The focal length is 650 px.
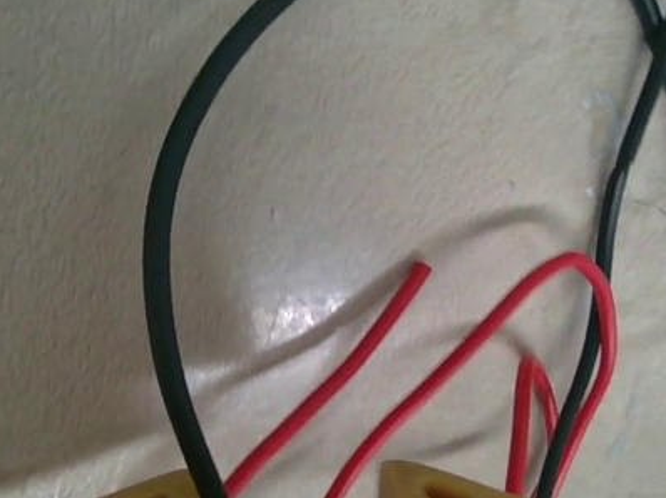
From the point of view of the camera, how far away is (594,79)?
11.9 cm

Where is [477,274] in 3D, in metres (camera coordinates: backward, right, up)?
(-0.123, 0.027, -0.005)

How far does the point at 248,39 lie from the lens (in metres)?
0.086

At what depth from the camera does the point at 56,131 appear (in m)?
0.079

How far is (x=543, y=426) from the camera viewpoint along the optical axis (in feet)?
0.493

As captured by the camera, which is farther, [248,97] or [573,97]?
[573,97]

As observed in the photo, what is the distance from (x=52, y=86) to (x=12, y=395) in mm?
44

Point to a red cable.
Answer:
[333, 375]

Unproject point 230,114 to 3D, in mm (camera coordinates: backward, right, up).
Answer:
(-90, -14, 19)

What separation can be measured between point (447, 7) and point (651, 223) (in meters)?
0.072

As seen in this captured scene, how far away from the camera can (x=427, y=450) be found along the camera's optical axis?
0.135 m

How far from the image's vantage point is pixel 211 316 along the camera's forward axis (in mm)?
100

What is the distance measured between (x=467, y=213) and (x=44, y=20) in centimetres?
7.4

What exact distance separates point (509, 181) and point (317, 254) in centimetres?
3.9

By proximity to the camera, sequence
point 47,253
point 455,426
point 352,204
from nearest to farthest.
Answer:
1. point 47,253
2. point 352,204
3. point 455,426

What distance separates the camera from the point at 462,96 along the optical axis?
4.22 inches

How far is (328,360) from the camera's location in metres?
0.114

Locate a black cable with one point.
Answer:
(159, 228)
